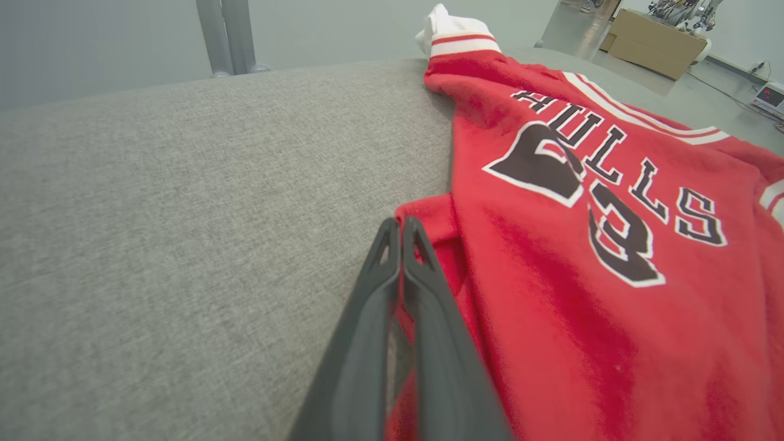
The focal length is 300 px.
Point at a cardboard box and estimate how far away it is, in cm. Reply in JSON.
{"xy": [653, 40], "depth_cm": 208.0}
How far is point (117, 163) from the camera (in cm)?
12.9
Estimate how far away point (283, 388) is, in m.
0.081
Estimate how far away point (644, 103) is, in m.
0.343
